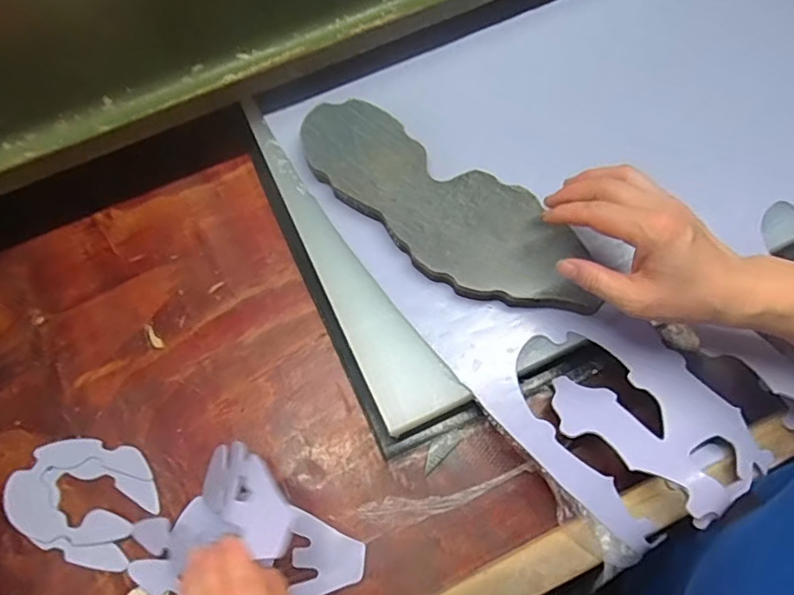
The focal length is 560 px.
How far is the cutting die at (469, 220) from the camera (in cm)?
45.8
